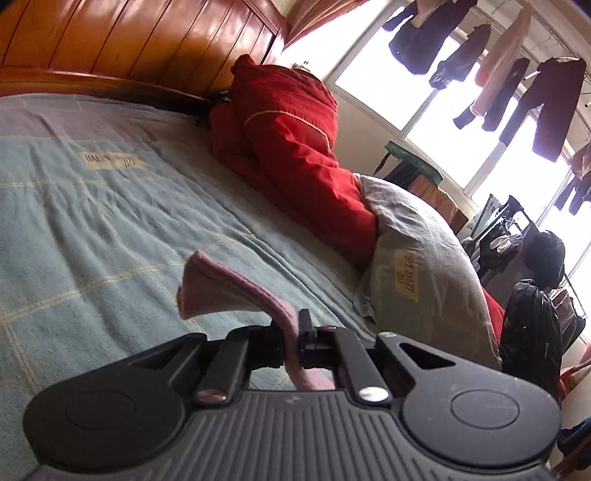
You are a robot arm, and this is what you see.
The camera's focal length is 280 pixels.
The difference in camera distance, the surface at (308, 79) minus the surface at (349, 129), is -134.7 cm.
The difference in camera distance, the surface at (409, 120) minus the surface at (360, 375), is 197.1 cm.
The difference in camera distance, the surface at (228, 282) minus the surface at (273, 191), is -51.1 cm.
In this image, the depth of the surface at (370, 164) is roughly 213.9 cm.
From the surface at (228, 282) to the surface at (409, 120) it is 246.3 cm.
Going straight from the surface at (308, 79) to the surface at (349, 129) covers 148.2 cm.
